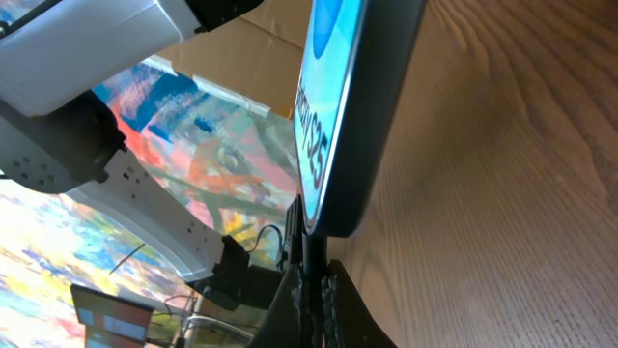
checking depth order, the spot at (422, 155) or the spot at (542, 210) nearer the camera? Tell me briefly.

Looks like the spot at (542, 210).

What's the spatial distance between the spot at (156, 95) and the spot at (479, 159)? Tell me briefly.

35.9 in

Would you say the spot at (156, 95) or the spot at (172, 234) is farther from the camera? Answer in a sentence.

The spot at (156, 95) is farther.

How far away from the viewer does the spot at (193, 135) sit? Tell me briefly.

Roughly 40.3 in from the viewpoint.

